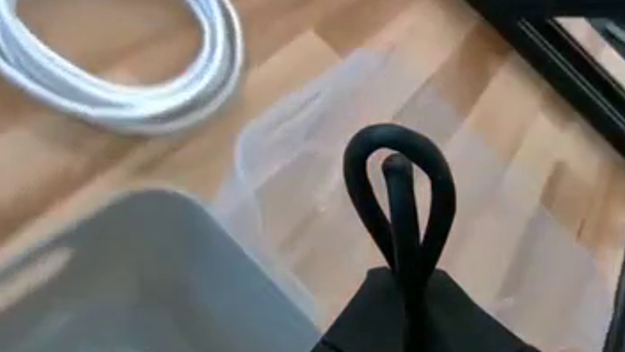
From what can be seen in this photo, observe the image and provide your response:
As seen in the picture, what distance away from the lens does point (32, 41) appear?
0.944 ft

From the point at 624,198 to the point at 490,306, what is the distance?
252mm

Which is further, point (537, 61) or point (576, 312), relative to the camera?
point (537, 61)

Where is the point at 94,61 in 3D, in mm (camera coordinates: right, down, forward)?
(-118, -62, 323)

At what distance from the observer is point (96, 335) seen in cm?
24.9

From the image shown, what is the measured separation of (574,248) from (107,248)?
378 millimetres

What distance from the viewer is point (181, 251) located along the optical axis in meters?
0.227

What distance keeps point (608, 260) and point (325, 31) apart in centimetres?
30.4

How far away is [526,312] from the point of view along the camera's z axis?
39.1cm

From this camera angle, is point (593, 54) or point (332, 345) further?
point (593, 54)

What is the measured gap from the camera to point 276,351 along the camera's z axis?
0.753ft

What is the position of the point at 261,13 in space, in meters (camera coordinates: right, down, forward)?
(-0.035, -0.113, 0.410)

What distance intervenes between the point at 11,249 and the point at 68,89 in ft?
0.269

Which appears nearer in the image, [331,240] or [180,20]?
[331,240]

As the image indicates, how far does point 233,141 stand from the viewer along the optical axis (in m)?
0.343

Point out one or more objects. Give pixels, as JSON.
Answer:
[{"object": "thin black USB cable", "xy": [395, 205]}]

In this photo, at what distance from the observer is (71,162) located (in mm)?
288

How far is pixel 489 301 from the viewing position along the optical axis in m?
0.378
